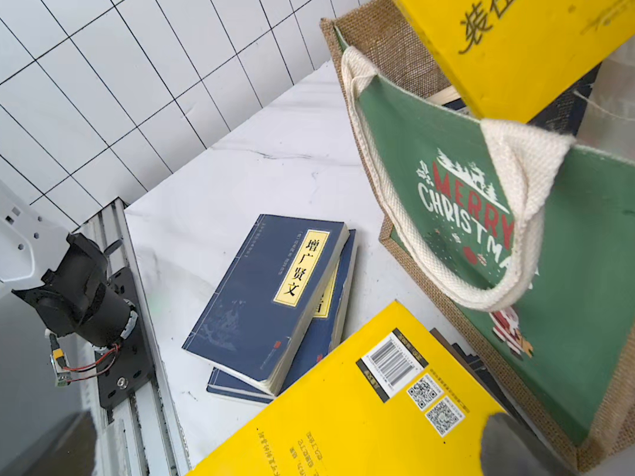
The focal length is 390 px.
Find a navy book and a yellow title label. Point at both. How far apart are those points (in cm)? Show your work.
Navy book: at (253, 322), depth ≈ 41.2 cm
Yellow title label: at (299, 271), depth ≈ 43.0 cm
Difference in the image plane ≈ 6.8 cm
Depth difference = 43.0 - 41.2 = 1.8 cm
Straight-line distance = √(difference in the image plane² + depth difference²) = √(6.8² + 1.8²) = 7.0 cm
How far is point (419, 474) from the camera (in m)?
0.23
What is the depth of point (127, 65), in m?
0.67
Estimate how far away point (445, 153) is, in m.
0.21
